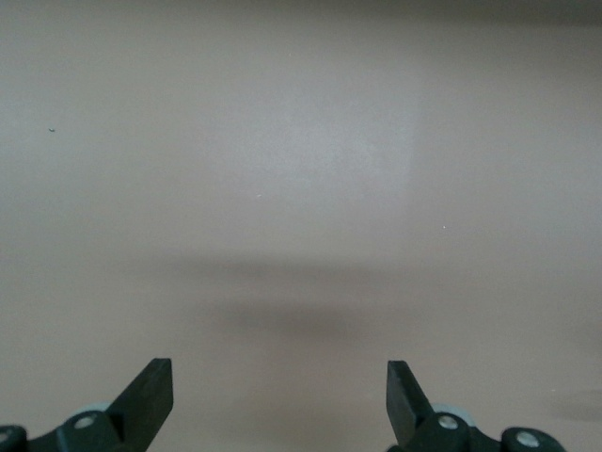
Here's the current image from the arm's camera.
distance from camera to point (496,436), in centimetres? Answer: 57.0
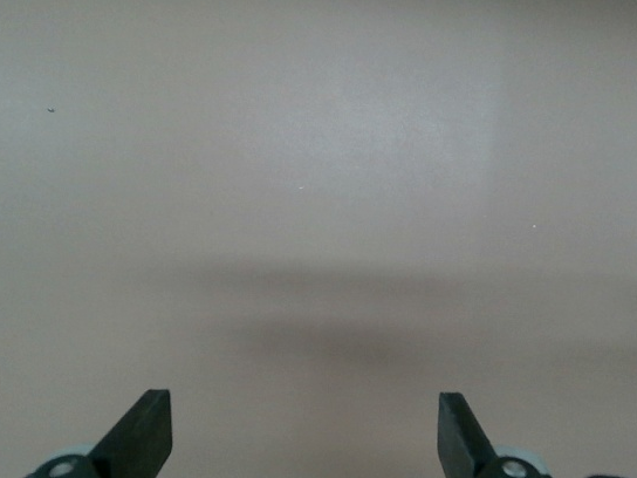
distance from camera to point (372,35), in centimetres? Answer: 50.6
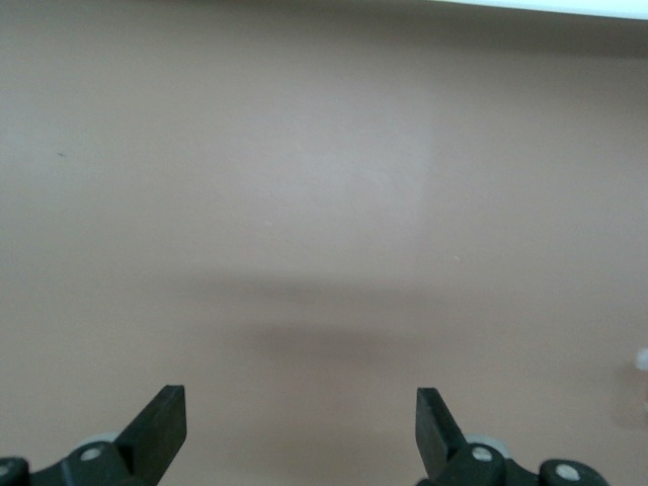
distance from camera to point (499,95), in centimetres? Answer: 54.4
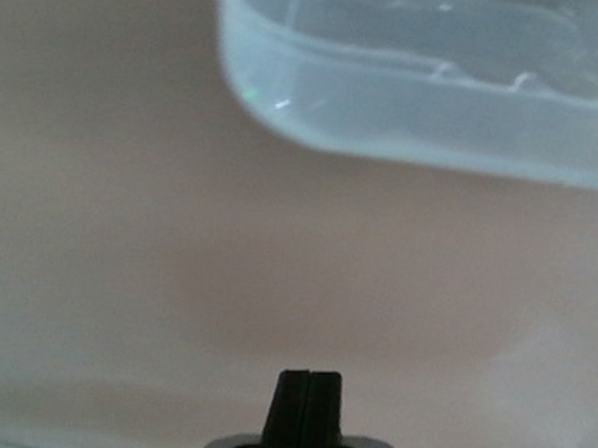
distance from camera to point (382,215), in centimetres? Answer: 33.0
